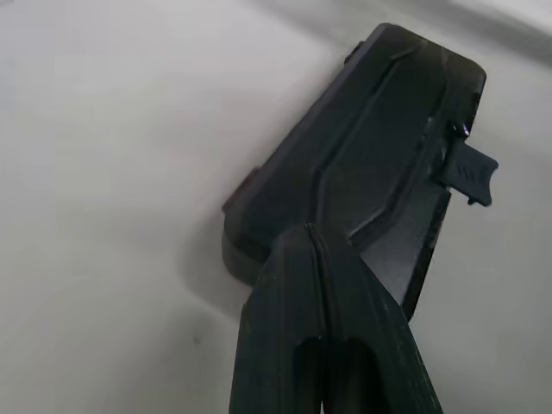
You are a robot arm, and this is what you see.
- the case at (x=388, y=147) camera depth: 15.5 centimeters
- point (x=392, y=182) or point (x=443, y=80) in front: point (x=392, y=182)
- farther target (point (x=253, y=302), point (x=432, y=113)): point (x=432, y=113)
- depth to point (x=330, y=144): 15.0 centimeters
